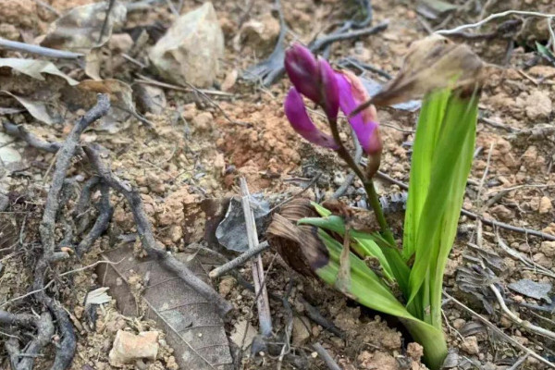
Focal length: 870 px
The span of the wood fragment @ (x=256, y=265) along its longest direction is 77 millimetres.
To fit around the green leaf @ (x=442, y=202), the fingers should spread 22 millimetres.
The flower stem @ (x=364, y=183) is roughly 4 millimetres across.
The purple flower @ (x=328, y=100) is approximately 32 millimetres in width.
Edge to edge, the pale dry leaf @ (x=431, y=71) spans 20 millimetres.
From the image, the width of the thin stick @ (x=150, y=237) is estimated at 7 millimetres.
The flower stem @ (x=364, y=183) is at a depth of 369 millimetres.
Physically, the purple flower @ (x=328, y=100) is about 55 millimetres in length.
